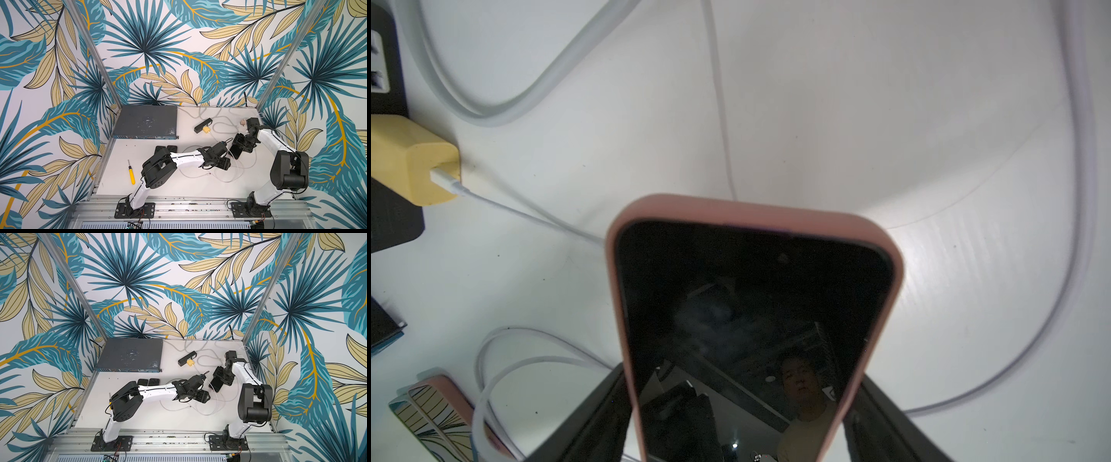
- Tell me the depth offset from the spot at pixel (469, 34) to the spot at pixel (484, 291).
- Around 77 mm deeper.
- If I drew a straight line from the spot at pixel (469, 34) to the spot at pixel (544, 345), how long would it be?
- 222 mm
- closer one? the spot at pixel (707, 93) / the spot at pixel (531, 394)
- The spot at pixel (707, 93) is nearer.
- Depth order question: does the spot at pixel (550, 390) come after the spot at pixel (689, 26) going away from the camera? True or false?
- True.
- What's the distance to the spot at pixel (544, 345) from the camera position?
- Around 234 mm.
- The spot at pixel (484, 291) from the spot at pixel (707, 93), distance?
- 259 mm or so.
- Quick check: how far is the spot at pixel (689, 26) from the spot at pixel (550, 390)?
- I get 316 mm.
